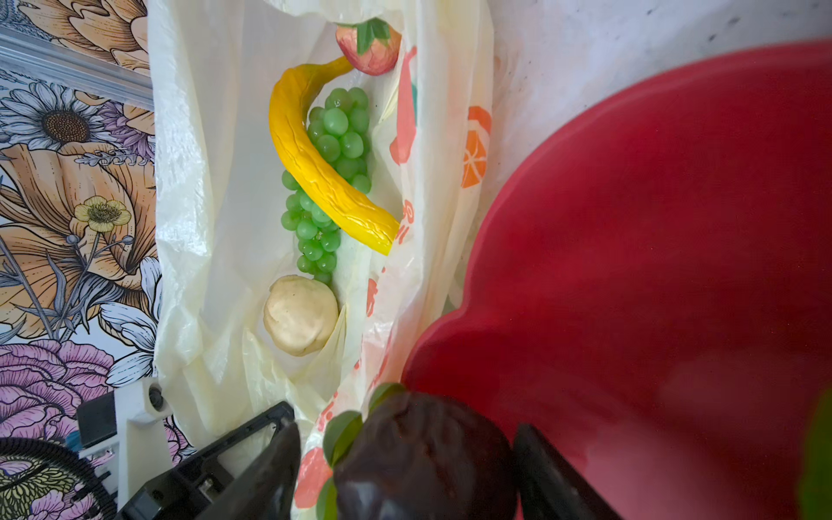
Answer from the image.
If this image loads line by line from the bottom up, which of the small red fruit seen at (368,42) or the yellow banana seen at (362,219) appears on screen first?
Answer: The yellow banana
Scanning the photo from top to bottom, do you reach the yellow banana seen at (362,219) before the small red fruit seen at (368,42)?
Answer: No
